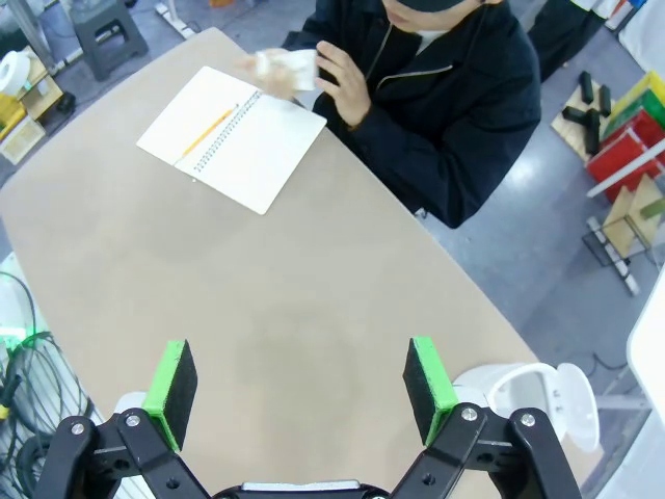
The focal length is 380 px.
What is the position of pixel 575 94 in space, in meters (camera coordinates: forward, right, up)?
(1.924, 1.575, 1.070)

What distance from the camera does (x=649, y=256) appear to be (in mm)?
1703

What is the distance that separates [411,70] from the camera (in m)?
0.549

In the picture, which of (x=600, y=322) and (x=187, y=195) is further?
(x=600, y=322)

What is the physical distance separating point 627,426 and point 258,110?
2.183 m

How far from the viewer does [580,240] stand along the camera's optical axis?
65.19 inches

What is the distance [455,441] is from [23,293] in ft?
2.916

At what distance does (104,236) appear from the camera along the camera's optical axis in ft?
1.824

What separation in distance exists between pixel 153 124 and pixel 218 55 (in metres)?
0.197

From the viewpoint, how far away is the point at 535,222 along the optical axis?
165.2cm

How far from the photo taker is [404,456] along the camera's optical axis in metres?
0.511

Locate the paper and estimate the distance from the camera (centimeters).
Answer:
(288, 71), 54.8 centimeters

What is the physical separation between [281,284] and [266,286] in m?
0.022

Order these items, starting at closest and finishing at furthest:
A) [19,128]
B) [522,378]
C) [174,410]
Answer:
1. [174,410]
2. [522,378]
3. [19,128]

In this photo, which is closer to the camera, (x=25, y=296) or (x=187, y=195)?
(x=187, y=195)

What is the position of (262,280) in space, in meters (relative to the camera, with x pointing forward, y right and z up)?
(0.562, -0.105, -0.031)

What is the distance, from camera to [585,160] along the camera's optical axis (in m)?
1.781

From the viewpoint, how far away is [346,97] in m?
0.550
